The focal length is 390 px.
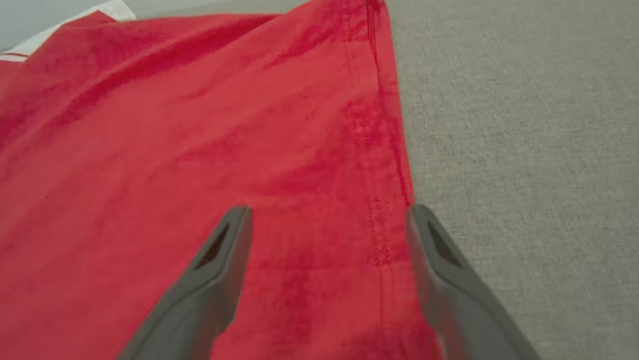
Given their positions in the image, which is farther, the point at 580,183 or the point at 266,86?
the point at 266,86

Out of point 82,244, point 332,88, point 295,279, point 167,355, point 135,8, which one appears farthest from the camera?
point 135,8

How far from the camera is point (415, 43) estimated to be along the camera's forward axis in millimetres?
257

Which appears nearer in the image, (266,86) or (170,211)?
(170,211)

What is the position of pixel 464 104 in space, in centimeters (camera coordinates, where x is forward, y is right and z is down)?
(21.1, 8.1, -4.2)

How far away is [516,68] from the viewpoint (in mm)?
224

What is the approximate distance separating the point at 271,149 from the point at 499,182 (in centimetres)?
11.6

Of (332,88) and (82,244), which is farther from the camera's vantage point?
(332,88)

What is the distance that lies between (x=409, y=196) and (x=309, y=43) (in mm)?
143

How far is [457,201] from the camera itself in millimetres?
175

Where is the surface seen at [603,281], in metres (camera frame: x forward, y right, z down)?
(0.145, 0.112, 0.040)

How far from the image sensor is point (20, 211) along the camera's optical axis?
8.49 inches

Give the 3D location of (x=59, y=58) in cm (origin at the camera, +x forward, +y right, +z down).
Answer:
(27.9, -18.5, -8.7)

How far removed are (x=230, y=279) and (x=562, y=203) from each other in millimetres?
151

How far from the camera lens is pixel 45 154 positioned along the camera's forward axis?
0.241m

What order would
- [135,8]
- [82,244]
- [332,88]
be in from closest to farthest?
[82,244]
[332,88]
[135,8]

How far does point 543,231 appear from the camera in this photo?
16.0 centimetres

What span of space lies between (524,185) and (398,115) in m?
0.074

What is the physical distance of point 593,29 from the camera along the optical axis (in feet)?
0.787

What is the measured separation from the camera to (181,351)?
6.9cm

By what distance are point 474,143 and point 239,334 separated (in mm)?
141

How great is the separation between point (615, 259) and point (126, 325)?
20.4cm

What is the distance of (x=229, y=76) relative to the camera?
0.261 meters
